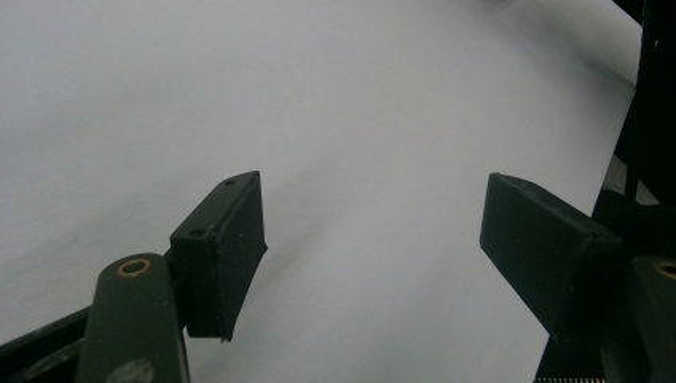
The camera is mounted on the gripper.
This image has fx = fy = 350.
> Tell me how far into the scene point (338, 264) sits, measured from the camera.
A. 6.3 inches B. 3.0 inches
A
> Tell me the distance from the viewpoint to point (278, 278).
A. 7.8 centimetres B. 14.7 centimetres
B
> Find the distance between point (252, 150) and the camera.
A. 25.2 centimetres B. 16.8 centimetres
B
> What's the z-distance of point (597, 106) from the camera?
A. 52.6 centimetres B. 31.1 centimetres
B
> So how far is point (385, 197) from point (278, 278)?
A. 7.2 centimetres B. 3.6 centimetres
A
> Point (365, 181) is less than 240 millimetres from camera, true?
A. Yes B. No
A
